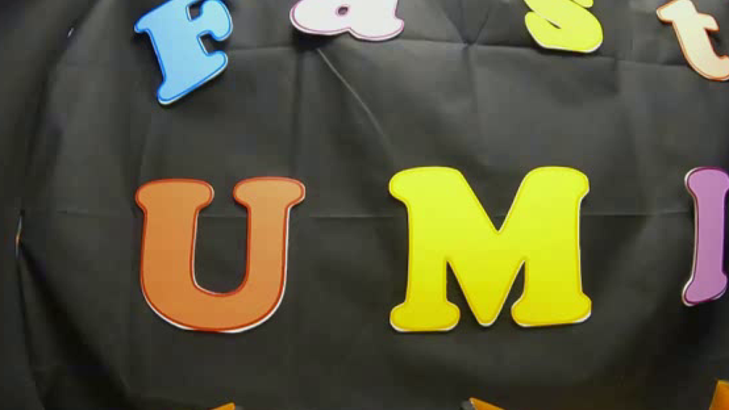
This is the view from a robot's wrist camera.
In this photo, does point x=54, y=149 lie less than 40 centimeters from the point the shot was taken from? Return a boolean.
False

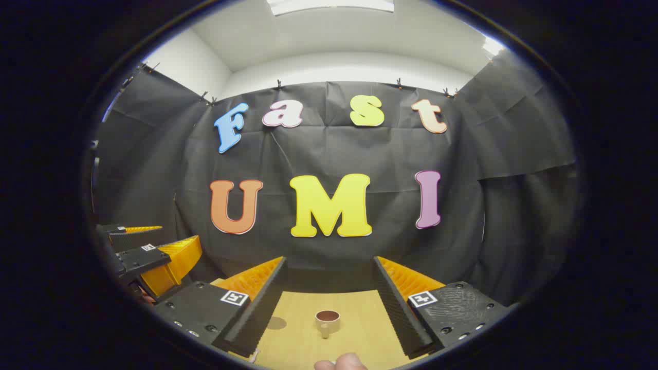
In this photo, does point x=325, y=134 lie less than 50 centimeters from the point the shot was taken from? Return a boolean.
False

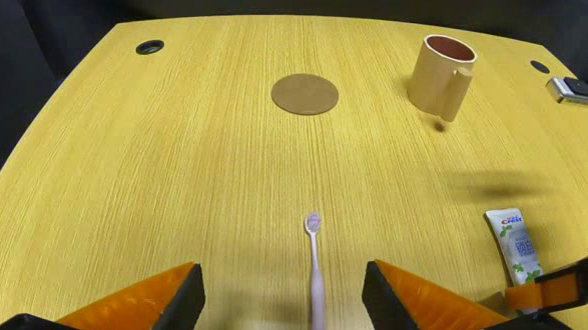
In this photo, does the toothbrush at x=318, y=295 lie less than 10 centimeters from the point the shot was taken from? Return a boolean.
False

